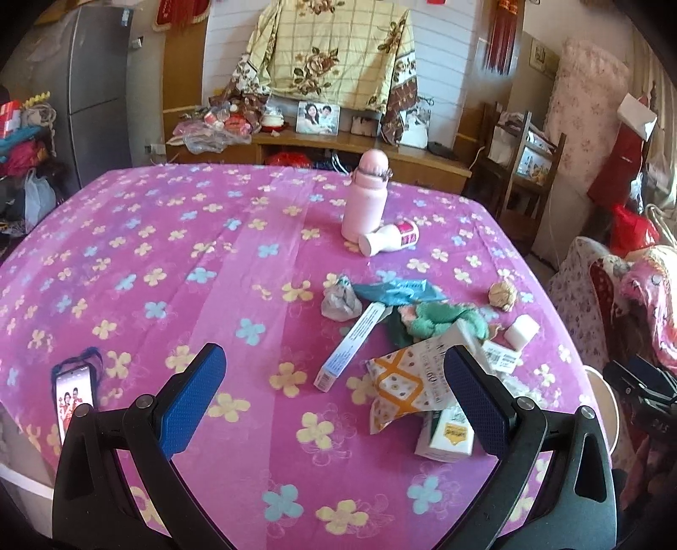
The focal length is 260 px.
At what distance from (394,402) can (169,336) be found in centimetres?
27.1

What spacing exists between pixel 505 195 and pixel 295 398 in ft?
4.996

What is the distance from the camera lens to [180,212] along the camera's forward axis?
1.610ft

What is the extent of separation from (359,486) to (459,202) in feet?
2.613

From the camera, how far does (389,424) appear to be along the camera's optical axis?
23.5 centimetres

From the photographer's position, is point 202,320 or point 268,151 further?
point 268,151

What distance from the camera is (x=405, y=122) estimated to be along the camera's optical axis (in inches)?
55.68

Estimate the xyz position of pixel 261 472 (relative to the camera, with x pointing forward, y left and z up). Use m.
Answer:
(0.182, 0.068, -0.179)

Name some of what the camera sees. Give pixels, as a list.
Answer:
- phone [74,395]

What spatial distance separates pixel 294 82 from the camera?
1.212 m

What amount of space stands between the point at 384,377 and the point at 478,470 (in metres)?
0.160

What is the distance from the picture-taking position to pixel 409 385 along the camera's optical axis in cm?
23.3

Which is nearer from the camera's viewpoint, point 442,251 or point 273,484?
point 273,484

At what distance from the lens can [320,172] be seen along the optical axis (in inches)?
29.13

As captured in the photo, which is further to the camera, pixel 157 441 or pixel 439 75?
pixel 439 75

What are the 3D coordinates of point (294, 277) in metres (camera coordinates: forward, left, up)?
(0.386, 0.060, -0.002)

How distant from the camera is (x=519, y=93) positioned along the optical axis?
1.165 metres

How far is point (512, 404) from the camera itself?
65 mm
